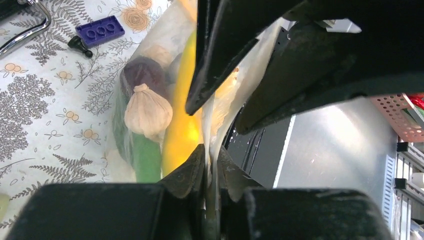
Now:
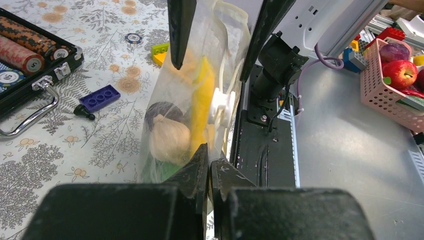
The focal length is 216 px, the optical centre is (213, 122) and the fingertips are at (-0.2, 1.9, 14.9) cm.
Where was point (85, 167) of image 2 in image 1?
[78, 111]
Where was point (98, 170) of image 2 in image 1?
[92, 117]
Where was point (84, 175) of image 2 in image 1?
[77, 120]
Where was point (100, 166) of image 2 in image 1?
[94, 113]
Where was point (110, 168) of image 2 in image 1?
[104, 117]
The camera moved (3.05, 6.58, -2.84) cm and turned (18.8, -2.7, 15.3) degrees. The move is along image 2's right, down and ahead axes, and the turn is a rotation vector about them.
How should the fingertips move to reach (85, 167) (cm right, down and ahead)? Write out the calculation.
Same point in image 1: (78, 111)
Lens distortion: small
With the camera's turn undone = (78, 111) rotated by (-18.8, 2.7, -15.3) degrees = (95, 219)
Shift in y = 219 − 167 = 52 px
Pixels from centre = 219 − 122 = 97 px
Depth = (focal length × move down − pixels from centre × move ahead) ÷ shift = (216 × 6.58 − 97 × (-2.84)) ÷ 52 = (1421.28 − (-275.48)) ÷ 52 = 1696.76 ÷ 52 = 32.6 cm
Right of the camera ≈ -19.5 cm
Down from the camera ≈ 6.9 cm
Offset = (right, down, depth) − fingertips = (-19.5, 6.9, 32.6) − (-0.2, 1.9, 14.9) = (-19.3, 5.0, 17.7) cm
Between the fingers? no
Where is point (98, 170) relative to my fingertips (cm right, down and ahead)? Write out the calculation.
Same point in image 1: (92, 117)
Lens distortion: small
With the camera's turn undone = (92, 117) rotated by (-18.8, 2.7, -15.3) degrees = (110, 222)
Shift in y = 222 − 170 = 52 px
Pixels from centre = 222 − 122 = 100 px
Depth = (focal length × move down − pixels from centre × move ahead) ÷ shift = (216 × 6.58 − 100 × (-2.84)) ÷ 52 = (1421.28 − (-284)) ÷ 52 = 1705.28 ÷ 52 = 32.8 cm
Right of the camera ≈ -17.6 cm
Down from the camera ≈ 7.4 cm
Offset = (right, down, depth) − fingertips = (-17.6, 7.4, 32.8) − (-0.2, 1.9, 14.9) = (-17.4, 5.5, 17.9) cm
Between the fingers? no
